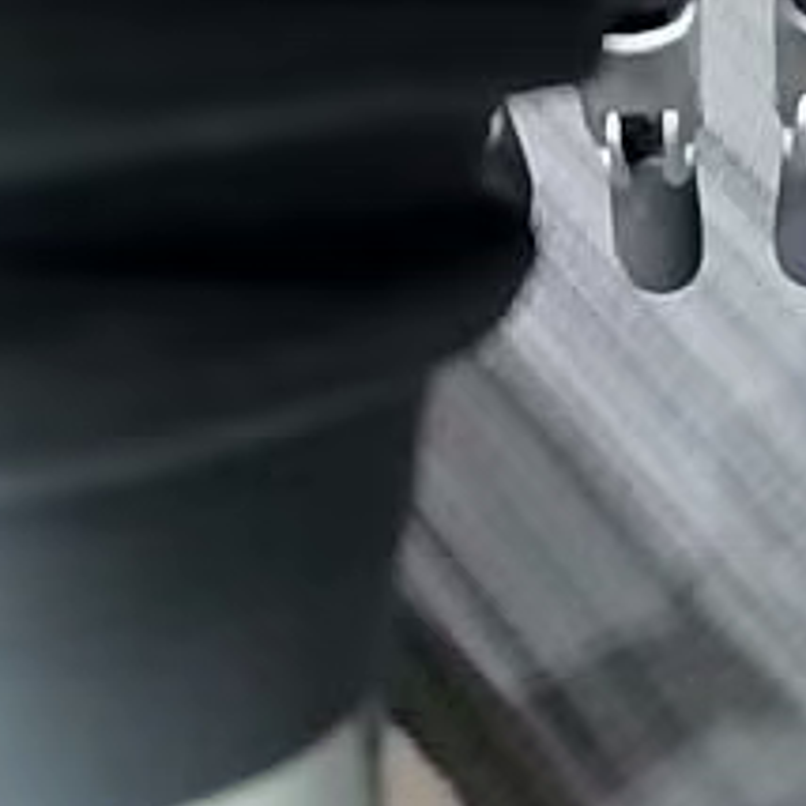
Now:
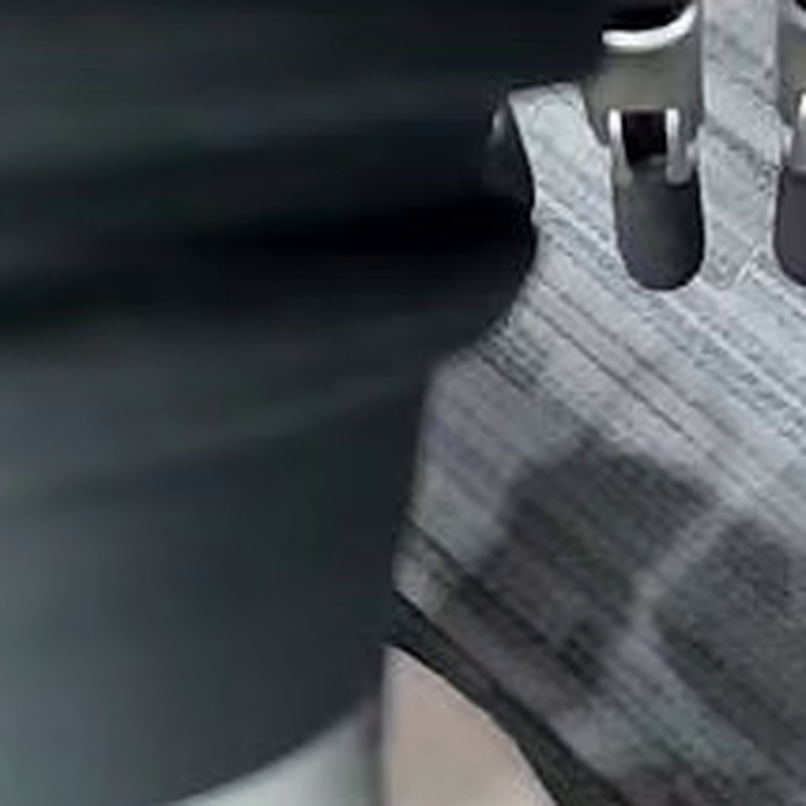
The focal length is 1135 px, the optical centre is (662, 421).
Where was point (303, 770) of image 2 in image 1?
on the gripper
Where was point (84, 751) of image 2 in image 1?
on the gripper
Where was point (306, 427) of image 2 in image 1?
on the gripper
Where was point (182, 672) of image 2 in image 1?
on the gripper
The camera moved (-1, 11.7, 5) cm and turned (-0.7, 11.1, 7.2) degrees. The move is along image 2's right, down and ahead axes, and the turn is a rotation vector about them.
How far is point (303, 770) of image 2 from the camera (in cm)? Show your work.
Same point in image 1: it moves with the camera, so can't triangulate
Depth by eye ≈ 6.8 cm
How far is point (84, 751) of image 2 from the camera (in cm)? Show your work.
Same point in image 1: it moves with the camera, so can't triangulate
Depth by eye ≈ 6.0 cm
